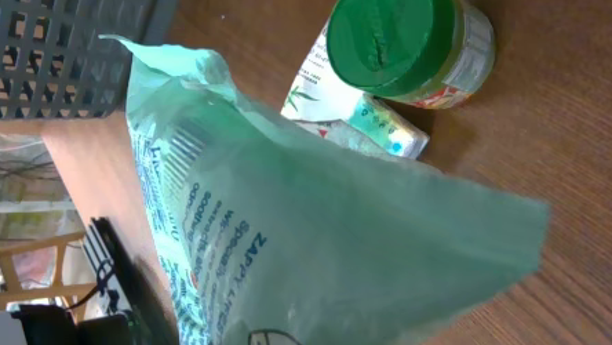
What's the range from the camera to the point at (x=61, y=40)? Use mm. A rough figure will do. -> around 454mm
Less than 1000mm from the camera: is that where the point at (x=13, y=204) is? (Y/N) -> N
Ranking the point at (x=69, y=76) and the point at (x=316, y=209) by distance from the camera, which comes out farther? -> the point at (x=69, y=76)
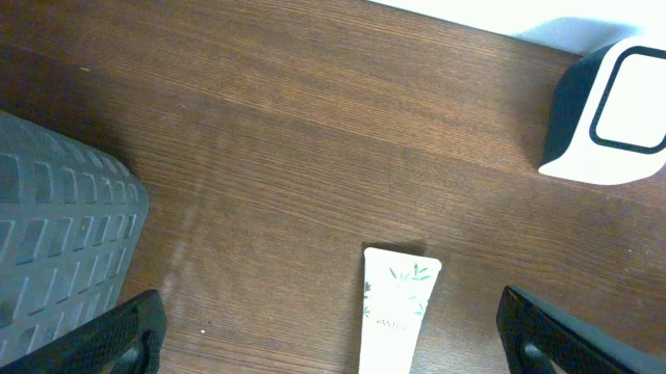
What's the range from the camera to the point at (x=273, y=79)? Use mm. A rough figure will do. -> around 367mm
Less than 740mm from the camera: is that where the point at (x=329, y=175) is? (Y/N) -> Y
